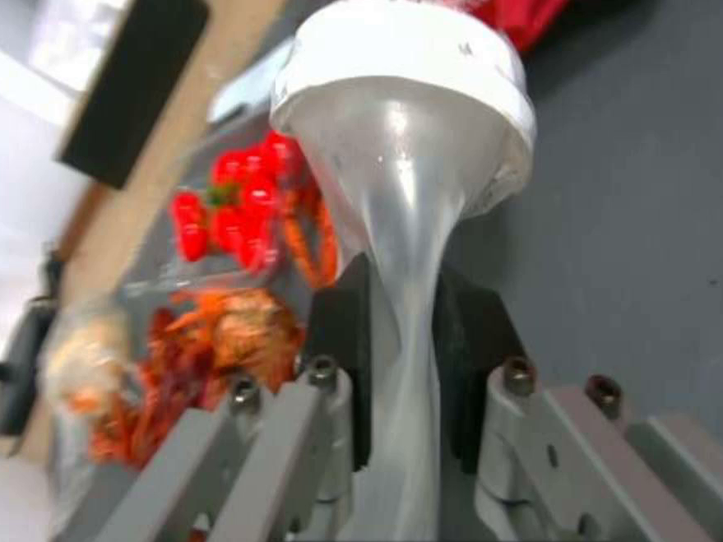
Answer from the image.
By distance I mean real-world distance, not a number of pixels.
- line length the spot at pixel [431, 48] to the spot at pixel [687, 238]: 0.10 m
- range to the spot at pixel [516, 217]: 0.18 m
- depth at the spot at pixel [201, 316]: 0.28 m
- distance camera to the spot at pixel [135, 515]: 0.06 m
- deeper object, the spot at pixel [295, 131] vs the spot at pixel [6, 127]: the spot at pixel [6, 127]
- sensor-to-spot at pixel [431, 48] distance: 0.11 m
